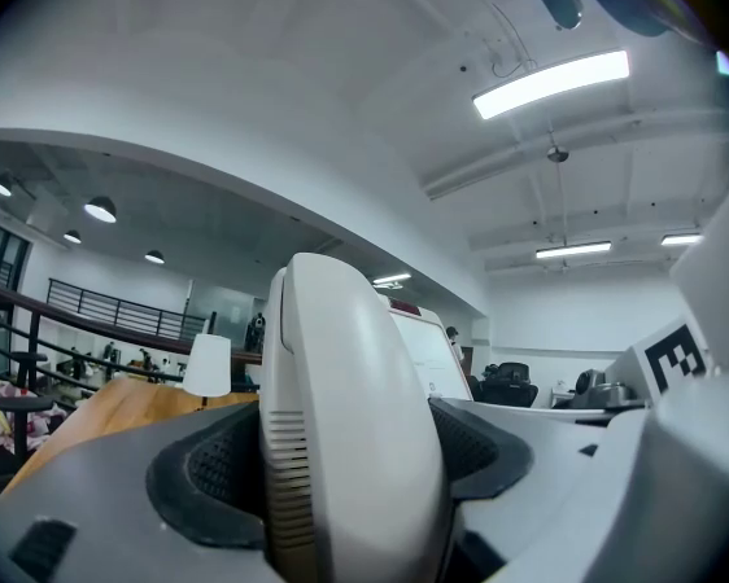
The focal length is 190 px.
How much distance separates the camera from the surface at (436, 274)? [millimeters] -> 2654
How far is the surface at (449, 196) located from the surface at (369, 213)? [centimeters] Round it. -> 165
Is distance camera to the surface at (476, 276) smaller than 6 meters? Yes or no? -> yes
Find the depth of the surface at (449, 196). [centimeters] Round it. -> 278
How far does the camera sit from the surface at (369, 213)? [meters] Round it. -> 1.94
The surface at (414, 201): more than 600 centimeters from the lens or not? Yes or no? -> no
